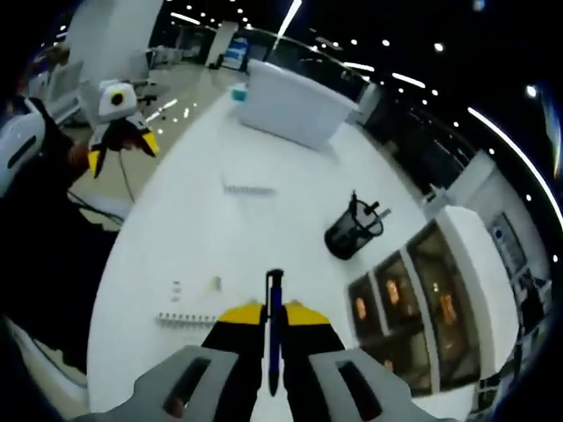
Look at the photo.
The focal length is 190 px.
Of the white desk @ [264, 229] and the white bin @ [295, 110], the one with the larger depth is the white bin.
